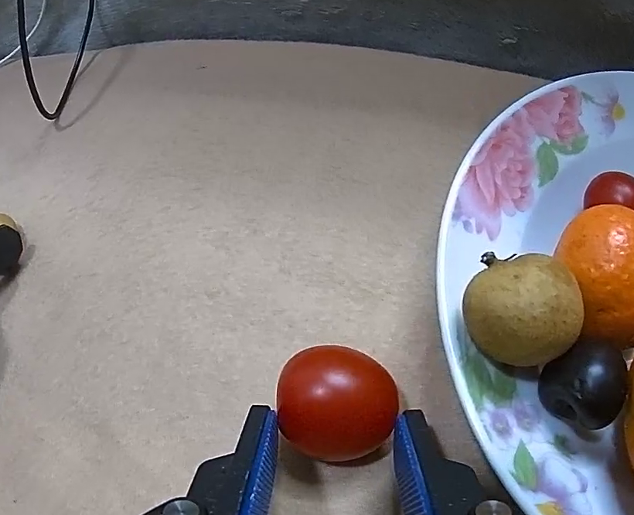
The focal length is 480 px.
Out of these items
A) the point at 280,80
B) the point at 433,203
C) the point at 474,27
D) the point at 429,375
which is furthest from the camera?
the point at 280,80

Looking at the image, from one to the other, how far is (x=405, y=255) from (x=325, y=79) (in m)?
0.10

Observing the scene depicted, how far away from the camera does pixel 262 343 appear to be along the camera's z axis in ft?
0.49

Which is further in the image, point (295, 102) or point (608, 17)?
point (295, 102)

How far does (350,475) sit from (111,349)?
0.309 ft

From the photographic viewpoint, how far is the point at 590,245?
108 millimetres

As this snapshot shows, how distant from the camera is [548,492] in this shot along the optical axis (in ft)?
0.30

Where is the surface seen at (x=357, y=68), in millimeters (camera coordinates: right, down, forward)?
(19, -89, 212)

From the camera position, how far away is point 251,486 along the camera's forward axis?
0.09 metres

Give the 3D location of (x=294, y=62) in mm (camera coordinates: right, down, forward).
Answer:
(-12, -97, 222)

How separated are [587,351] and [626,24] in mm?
143

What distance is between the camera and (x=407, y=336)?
142 mm

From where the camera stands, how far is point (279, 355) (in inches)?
5.74

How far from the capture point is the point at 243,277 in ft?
0.53

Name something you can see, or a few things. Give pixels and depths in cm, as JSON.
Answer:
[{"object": "brown fruit", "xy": [522, 309], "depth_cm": 9.7}, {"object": "red tomato", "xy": [336, 402], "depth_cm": 11.2}, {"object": "cherry tomato", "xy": [618, 193], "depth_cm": 12.8}, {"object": "floral plate", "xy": [512, 162], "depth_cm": 14.1}, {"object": "dark plum", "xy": [584, 384], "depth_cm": 9.6}]

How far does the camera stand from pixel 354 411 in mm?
112

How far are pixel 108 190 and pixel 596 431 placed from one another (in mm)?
207

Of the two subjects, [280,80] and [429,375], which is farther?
[280,80]
